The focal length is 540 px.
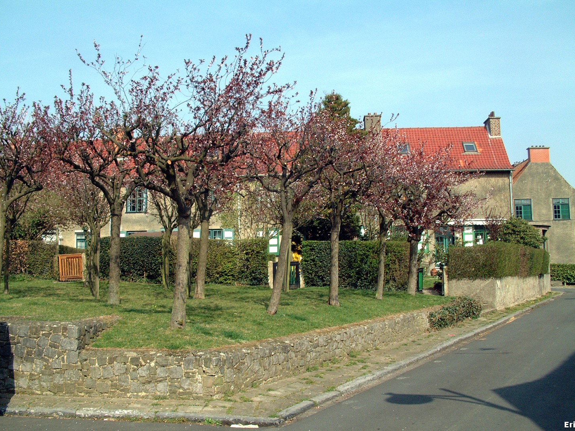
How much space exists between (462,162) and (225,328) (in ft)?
95.6

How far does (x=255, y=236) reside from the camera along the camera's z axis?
26.9m

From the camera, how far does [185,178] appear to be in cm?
1115

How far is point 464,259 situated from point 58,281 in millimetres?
17074

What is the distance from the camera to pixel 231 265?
2474cm

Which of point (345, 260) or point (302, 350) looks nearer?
point (302, 350)

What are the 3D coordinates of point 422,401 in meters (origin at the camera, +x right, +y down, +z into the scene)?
(2.06, 2.83, 8.27)

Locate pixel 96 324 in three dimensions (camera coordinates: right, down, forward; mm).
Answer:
(-3274, 1865, 9332)

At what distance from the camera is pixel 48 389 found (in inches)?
344

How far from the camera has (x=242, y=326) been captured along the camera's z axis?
1086 centimetres

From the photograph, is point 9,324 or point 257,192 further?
point 257,192

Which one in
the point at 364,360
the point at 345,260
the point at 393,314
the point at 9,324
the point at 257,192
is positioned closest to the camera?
the point at 9,324

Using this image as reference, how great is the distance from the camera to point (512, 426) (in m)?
6.73

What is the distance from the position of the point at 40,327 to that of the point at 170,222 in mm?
12698

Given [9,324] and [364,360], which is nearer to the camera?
[9,324]

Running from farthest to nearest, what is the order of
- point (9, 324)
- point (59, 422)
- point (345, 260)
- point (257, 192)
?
point (345, 260) → point (257, 192) → point (9, 324) → point (59, 422)

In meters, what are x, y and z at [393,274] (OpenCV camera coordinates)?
(4.44, 2.47, 22.69)

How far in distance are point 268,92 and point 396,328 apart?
696 cm

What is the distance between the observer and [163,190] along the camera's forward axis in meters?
10.8

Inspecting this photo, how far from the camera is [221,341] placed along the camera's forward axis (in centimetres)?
945

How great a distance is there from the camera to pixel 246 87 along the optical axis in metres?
11.5

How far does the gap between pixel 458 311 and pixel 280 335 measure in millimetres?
9793

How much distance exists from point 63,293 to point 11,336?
837 centimetres
